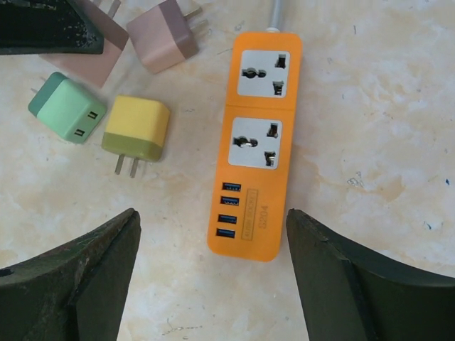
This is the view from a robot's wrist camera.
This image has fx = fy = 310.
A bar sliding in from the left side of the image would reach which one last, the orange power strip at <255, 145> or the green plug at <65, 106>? the orange power strip
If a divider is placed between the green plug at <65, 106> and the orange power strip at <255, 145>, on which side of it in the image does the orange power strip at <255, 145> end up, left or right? right
